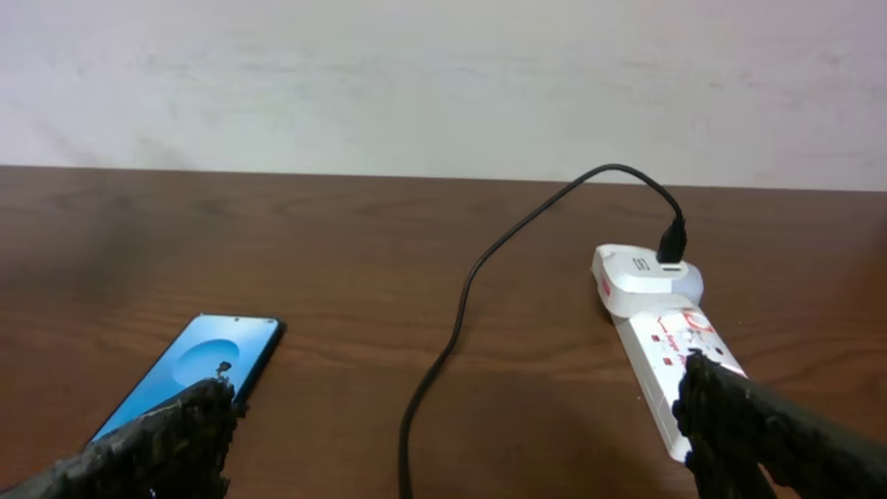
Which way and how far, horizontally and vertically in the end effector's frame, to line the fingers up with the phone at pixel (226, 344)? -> Left by 15.7 cm, down by 12.9 cm
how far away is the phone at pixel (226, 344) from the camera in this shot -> 32.8 cm
